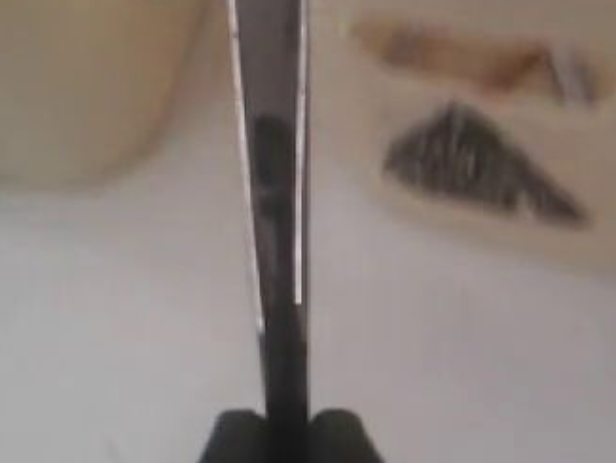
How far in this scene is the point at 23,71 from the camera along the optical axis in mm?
361

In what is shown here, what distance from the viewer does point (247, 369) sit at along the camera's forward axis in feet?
1.187

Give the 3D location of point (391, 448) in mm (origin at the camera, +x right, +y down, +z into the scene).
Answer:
(30, 78, 332)

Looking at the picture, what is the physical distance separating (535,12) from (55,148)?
22.6 centimetres

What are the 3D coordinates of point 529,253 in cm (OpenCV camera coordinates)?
(8.4, 0.8, 35.8)

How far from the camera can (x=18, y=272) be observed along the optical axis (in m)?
0.409

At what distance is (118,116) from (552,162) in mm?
198

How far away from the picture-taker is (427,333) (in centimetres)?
35.7

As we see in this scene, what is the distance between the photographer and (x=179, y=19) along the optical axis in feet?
1.469

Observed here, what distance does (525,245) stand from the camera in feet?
1.163

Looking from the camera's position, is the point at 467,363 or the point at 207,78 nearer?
the point at 467,363

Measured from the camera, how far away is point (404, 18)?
0.267 metres

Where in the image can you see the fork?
(277, 141)

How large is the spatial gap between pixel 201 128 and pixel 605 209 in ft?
0.653

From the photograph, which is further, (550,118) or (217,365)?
(217,365)

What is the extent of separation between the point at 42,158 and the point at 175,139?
0.218 feet

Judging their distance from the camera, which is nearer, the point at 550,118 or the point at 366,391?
the point at 550,118

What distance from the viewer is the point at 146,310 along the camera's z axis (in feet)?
1.266
